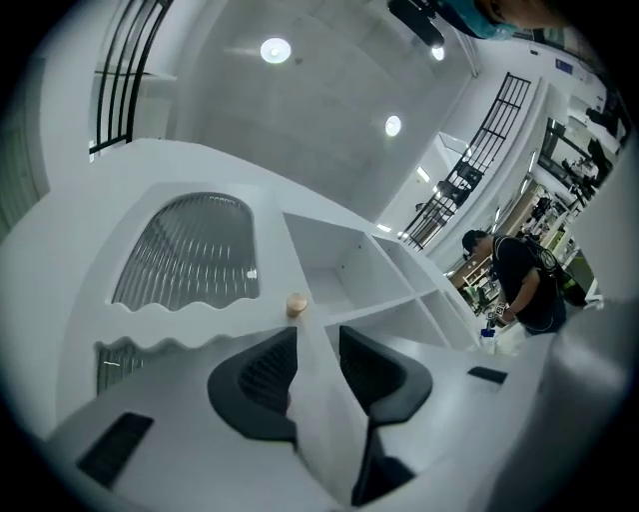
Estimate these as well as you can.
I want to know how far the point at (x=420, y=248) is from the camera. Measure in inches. About 159.5 in.
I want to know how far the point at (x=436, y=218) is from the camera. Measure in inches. About 147.8 in.
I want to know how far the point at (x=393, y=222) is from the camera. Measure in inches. About 216.7 in.
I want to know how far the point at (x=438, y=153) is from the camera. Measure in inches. About 156.8 in.
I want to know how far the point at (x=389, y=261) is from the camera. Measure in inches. About 21.1 in.
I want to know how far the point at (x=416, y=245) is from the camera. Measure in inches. About 164.4 in.
